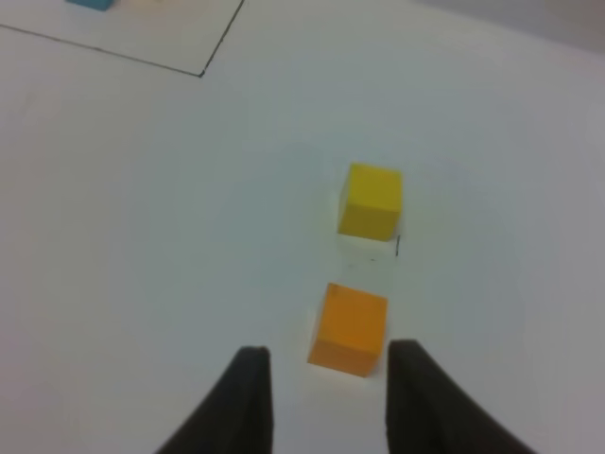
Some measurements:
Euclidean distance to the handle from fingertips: not in this picture
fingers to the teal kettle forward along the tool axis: no teal kettle visible
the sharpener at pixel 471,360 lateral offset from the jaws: no sharpener visible
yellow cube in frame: yes
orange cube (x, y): 349,328
